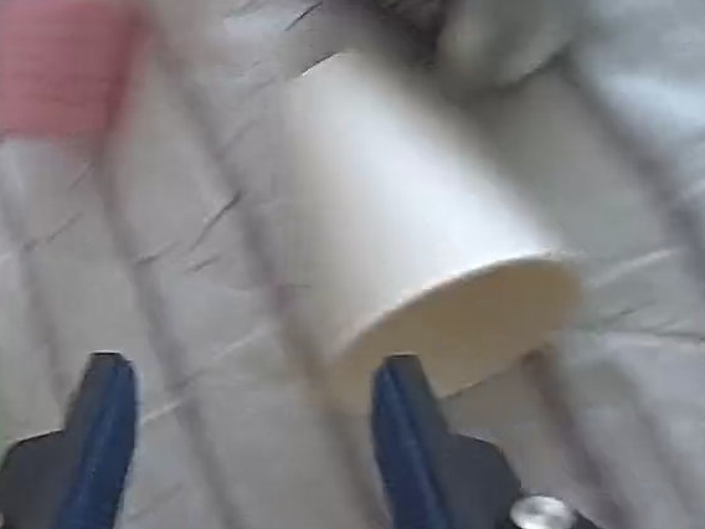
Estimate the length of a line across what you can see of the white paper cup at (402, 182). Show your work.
Real size ≈ 10.0 cm
Edges: (359, 57), (473, 385)
Size in pixels = √((473 - 359)² + (385 - 57)²) = 347 px
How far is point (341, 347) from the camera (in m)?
0.173
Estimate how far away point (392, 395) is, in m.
0.108
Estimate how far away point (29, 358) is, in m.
0.362
